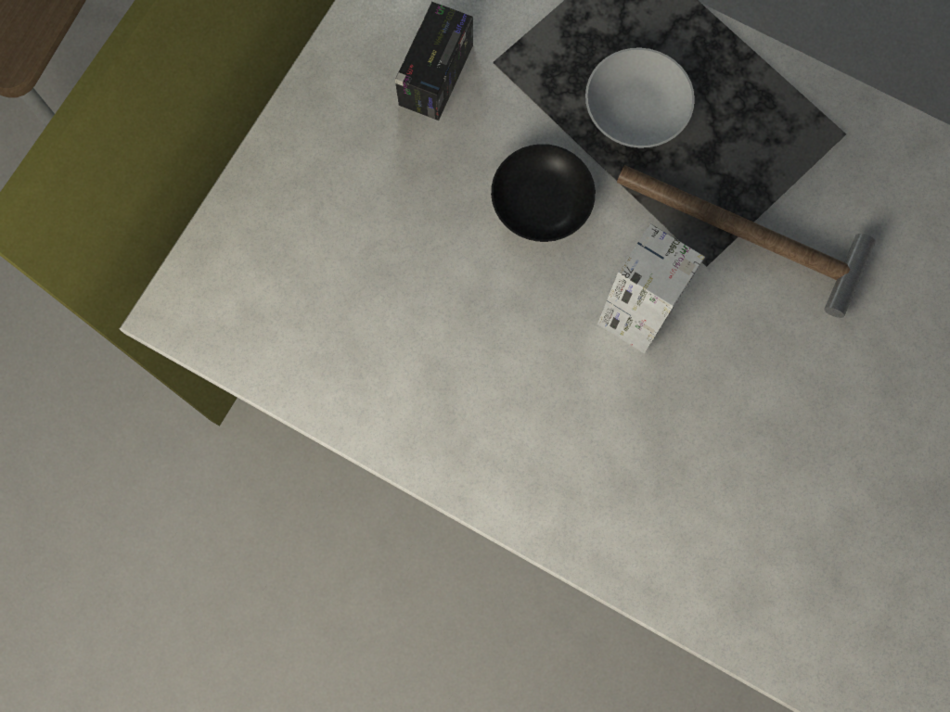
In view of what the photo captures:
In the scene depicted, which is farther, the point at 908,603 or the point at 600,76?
the point at 600,76

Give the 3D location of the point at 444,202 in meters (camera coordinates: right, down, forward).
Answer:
(-0.040, -0.203, 1.498)

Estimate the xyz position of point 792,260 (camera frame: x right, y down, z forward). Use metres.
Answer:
(0.410, -0.124, 1.462)

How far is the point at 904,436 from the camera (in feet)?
4.672

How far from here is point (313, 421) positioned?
4.689ft

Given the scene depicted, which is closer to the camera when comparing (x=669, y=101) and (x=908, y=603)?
(x=908, y=603)

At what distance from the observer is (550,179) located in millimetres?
1501

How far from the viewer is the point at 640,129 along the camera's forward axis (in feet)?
4.971

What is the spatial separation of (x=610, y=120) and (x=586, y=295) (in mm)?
245

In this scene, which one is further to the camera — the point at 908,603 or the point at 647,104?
the point at 647,104

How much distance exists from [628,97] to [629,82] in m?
0.023

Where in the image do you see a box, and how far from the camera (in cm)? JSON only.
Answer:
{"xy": [434, 60], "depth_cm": 146.3}

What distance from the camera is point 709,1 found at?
2.476 metres

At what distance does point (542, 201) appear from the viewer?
1.494 m

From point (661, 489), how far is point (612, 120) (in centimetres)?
49.5

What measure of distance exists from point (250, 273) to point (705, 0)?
1.445m

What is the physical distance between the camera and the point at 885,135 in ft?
4.986

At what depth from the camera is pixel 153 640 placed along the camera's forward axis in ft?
7.082
